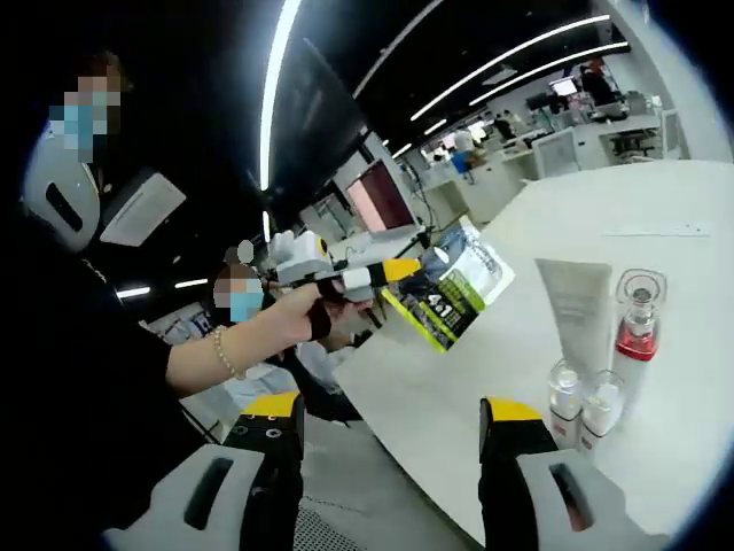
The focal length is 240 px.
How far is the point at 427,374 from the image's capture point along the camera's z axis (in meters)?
0.391

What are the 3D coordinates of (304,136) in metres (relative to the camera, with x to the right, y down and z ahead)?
(-0.274, -0.531, 0.705)

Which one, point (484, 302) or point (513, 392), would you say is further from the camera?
point (484, 302)

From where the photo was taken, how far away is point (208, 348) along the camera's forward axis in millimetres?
273

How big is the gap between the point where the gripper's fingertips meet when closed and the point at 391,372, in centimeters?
34.3

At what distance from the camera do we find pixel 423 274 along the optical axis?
310 mm

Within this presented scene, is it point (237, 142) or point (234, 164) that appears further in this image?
point (234, 164)

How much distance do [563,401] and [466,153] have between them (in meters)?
3.183

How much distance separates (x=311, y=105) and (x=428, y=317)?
0.675 metres

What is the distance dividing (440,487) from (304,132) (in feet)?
3.173

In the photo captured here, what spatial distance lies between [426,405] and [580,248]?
443 mm

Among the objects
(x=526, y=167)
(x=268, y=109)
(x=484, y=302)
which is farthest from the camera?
(x=526, y=167)

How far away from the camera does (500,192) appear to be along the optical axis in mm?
2347

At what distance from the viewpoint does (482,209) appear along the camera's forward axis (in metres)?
2.780

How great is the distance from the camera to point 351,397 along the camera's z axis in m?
0.452

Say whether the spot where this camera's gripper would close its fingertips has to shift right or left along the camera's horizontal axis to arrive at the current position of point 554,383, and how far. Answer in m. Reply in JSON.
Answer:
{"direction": "right", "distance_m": 0.111}

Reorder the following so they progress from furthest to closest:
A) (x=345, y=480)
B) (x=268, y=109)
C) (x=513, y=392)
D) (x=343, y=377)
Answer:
(x=268, y=109)
(x=343, y=377)
(x=513, y=392)
(x=345, y=480)

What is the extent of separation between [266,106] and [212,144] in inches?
36.52

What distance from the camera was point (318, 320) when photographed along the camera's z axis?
12.46 inches

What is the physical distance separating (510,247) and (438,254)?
387mm

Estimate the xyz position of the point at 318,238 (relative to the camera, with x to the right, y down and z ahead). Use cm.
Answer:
(-8.8, -6.7, 32.3)

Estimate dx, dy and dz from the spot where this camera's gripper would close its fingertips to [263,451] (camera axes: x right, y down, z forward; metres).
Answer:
(-0.051, 0.000, -0.068)

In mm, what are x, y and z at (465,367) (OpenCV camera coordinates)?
(131, 129, 352)

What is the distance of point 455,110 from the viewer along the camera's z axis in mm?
4613

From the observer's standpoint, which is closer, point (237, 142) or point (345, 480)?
point (345, 480)

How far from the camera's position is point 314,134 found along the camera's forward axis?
64.9 cm

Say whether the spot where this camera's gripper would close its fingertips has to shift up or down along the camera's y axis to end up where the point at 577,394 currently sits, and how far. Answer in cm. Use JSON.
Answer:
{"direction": "down", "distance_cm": 1.9}
